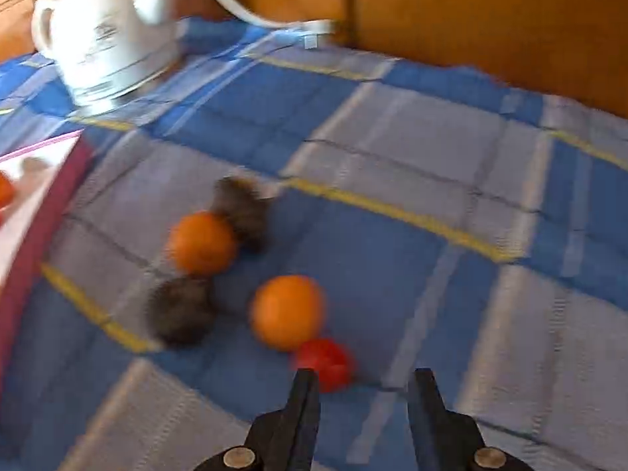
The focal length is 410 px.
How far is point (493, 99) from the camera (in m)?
0.35
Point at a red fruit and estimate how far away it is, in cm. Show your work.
Position in the image: (318, 354)
Edges: (303, 344), (347, 383)
Apparent size = √((347 − 303)² + (383 − 344)²) = 59 px
Real size ≈ 2.8 cm
Distance = focal length × real size ÷ apparent size = 410 × 2.8 ÷ 59 = 19.5 cm
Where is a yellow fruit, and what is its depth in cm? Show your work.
Position in the image: (289, 304)
Edges: (287, 276), (287, 351)
Apparent size = 351 − 276 = 75 px
Real size ≈ 3.8 cm
Distance = focal length × real size ÷ apparent size = 410 × 3.8 ÷ 75 = 20.8 cm
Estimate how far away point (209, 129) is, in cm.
32.7
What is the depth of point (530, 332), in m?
0.22
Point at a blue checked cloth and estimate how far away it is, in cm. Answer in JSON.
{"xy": [591, 288], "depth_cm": 23.3}
